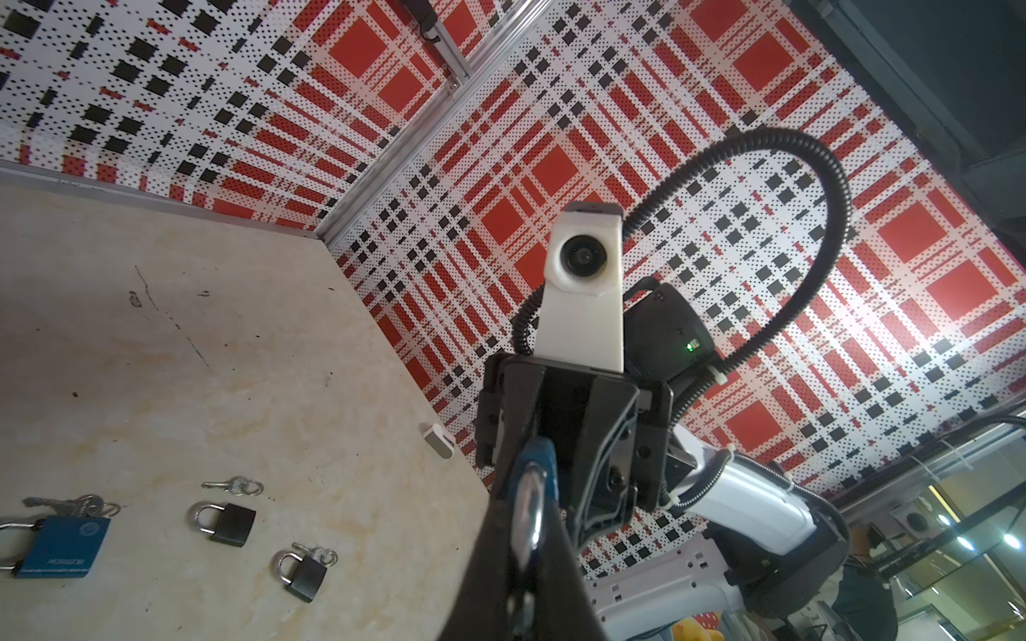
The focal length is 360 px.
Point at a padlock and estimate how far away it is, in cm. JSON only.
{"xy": [233, 526], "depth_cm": 35.0}
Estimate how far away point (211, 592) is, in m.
0.318
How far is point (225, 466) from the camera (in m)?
0.384
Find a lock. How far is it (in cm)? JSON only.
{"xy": [304, 579], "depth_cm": 36.9}
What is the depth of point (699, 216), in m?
0.663
